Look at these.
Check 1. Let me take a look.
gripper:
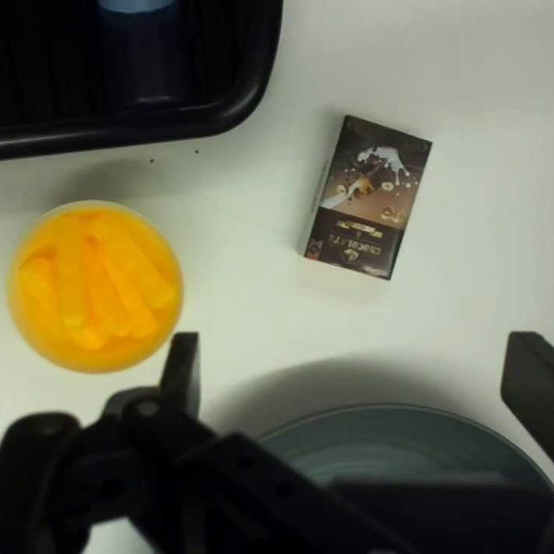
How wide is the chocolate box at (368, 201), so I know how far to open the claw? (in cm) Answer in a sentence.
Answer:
It's about 4.9 centimeters across.
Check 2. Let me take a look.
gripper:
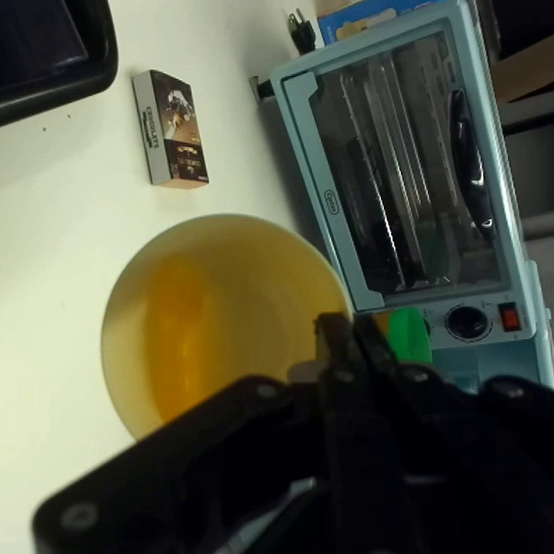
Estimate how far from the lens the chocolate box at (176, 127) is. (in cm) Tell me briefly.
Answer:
About 39.4 centimeters.
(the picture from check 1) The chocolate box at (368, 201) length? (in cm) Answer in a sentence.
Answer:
It's about 7.5 centimeters long.
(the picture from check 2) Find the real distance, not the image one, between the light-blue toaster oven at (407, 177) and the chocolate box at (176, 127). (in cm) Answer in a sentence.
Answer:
They're about 26.9 centimeters apart.
